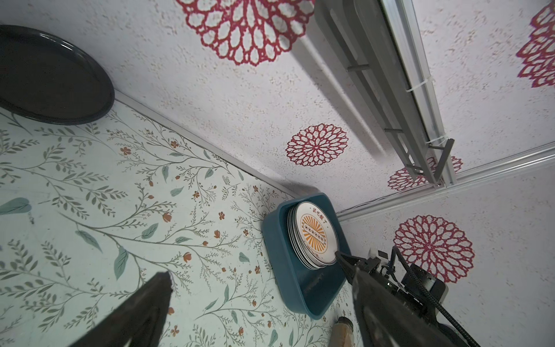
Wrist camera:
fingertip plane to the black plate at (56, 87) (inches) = 9.8
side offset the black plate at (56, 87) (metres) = 0.297 left
